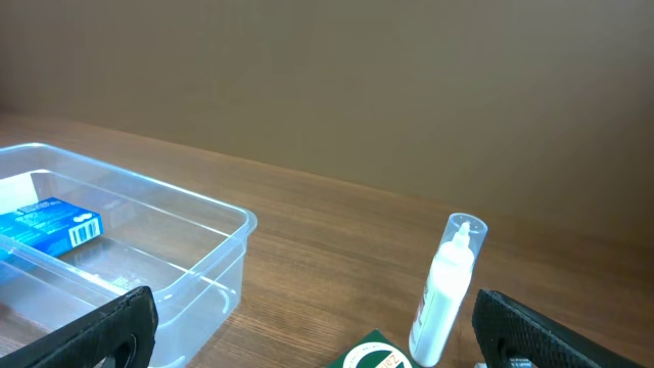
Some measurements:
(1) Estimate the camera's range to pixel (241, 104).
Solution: about 636 millimeters
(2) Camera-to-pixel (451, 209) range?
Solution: about 592 millimeters
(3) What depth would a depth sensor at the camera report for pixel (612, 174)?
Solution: about 519 millimeters
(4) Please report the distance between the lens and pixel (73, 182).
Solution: about 390 millimeters
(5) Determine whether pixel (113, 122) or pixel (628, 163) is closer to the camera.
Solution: pixel (628, 163)
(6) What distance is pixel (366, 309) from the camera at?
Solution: about 353 millimeters
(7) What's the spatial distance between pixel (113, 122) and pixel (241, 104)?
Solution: about 325 millimeters
